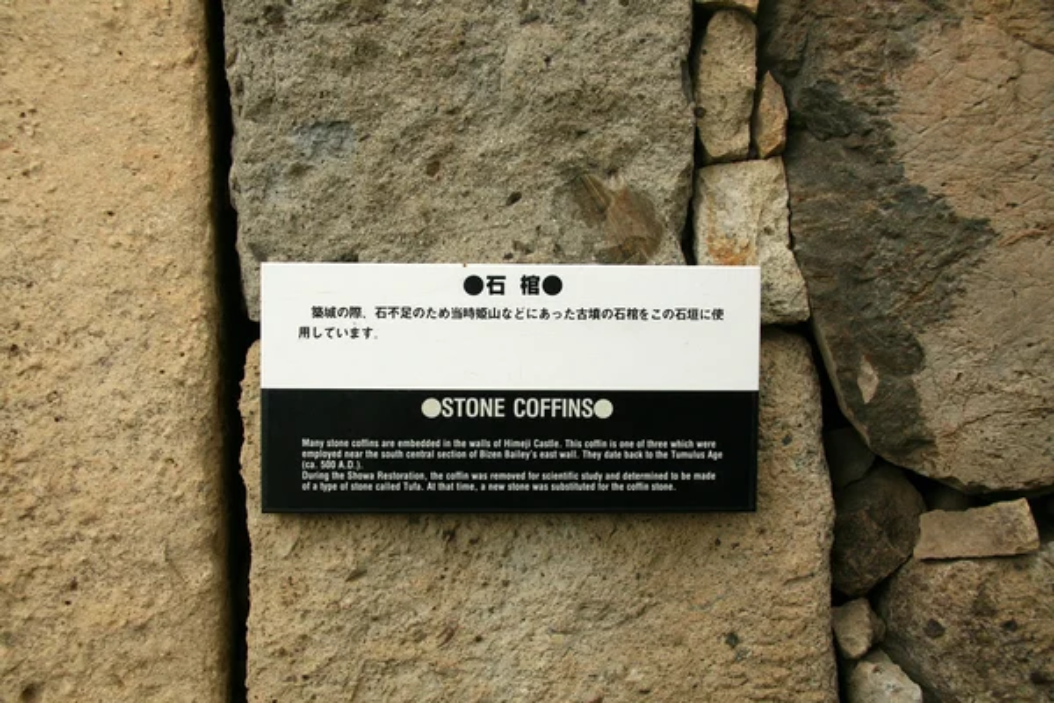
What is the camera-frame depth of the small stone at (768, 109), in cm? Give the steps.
Edge pixels: (769, 71), (760, 159)
Actual size across the line of sight ≈ 5.6 cm
Apparent size = √((769 − 760)² + (159 − 71)²) = 88 px
Focal length ≈ 1100 px
Depth = focal length × actual size / apparent size = 1100 × 5.6 / 88 = 70.0 cm
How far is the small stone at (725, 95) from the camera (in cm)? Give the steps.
Edge pixels: (725, 9), (725, 161)
Actual size across the line of sight ≈ 9.7 cm
Apparent size = 161 − 9 = 152 px
Depth = focal length × actual size / apparent size = 1100 × 9.7 / 152 = 70.2 cm
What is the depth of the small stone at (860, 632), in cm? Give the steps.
Edge pixels: (857, 598), (857, 659)
Actual size across the line of sight ≈ 4.0 cm
Apparent size = 659 − 598 = 61 px
Depth = focal length × actual size / apparent size = 1100 × 4.0 / 61 = 72.1 cm
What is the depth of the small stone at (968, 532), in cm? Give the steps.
Edge pixels: (913, 549), (1039, 531)
Actual size across the line of sight ≈ 8.1 cm
Apparent size = √((1039 − 913)² + (549 − 531)²) = 127 px
Depth = focal length × actual size / apparent size = 1100 × 8.1 / 127 = 70.2 cm
